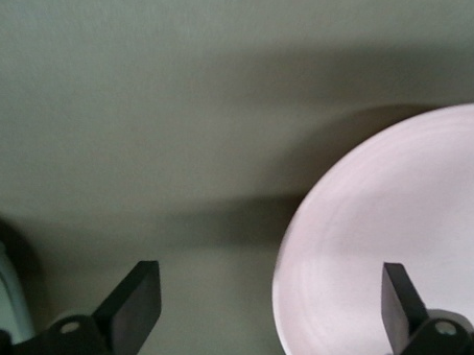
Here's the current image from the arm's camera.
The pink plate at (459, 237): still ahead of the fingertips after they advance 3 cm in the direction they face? Yes.
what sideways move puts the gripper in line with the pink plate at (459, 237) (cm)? Right by 10.3 cm.
